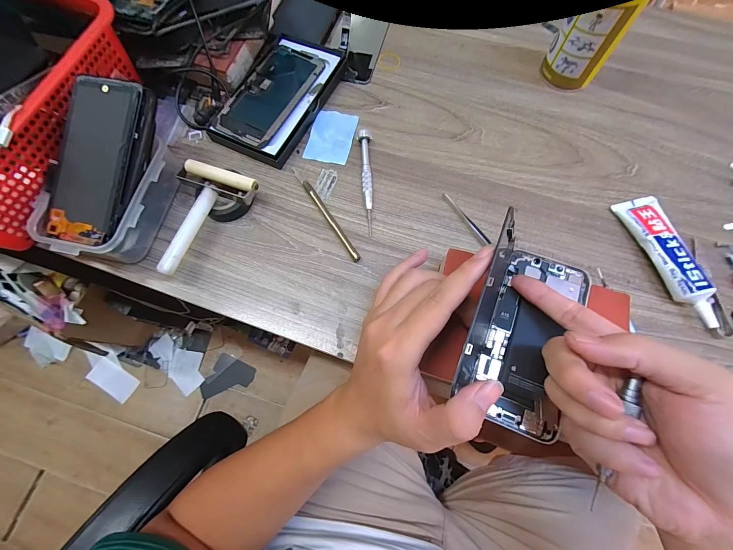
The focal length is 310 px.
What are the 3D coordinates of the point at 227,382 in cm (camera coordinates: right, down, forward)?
(-44.5, 34.6, 98.9)

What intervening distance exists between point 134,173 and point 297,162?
0.530 feet

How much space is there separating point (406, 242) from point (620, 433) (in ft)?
0.74

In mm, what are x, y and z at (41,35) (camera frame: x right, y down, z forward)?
(-451, -332, 428)

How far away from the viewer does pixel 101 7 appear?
12.52 inches

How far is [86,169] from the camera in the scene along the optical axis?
0.29m

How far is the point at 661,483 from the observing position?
0.17 meters

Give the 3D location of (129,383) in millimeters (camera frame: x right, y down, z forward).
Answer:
(-752, 344, 980)

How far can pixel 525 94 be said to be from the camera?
1.291 ft

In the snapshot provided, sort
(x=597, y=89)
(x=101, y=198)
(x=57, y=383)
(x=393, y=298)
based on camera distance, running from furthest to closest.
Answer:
(x=57, y=383)
(x=597, y=89)
(x=101, y=198)
(x=393, y=298)

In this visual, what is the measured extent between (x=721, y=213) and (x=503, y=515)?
43.6 cm

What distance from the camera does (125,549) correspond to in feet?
0.83

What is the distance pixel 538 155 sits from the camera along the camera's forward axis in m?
0.36

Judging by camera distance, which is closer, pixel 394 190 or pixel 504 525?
pixel 394 190

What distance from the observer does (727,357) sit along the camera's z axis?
0.28 metres

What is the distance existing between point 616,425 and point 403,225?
0.784 ft

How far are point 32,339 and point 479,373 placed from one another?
1428mm

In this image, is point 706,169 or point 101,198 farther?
point 706,169

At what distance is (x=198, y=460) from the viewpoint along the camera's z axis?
1.221ft

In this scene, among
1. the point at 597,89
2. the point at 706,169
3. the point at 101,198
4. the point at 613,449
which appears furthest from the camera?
the point at 597,89

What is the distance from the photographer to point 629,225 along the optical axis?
32.2 cm

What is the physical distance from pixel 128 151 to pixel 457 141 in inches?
13.65

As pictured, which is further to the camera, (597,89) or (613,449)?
(597,89)
